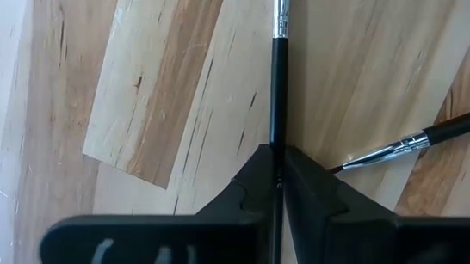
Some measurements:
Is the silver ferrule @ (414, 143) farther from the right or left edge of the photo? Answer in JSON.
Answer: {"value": "left"}
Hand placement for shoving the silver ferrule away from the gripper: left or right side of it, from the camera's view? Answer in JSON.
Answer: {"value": "left"}
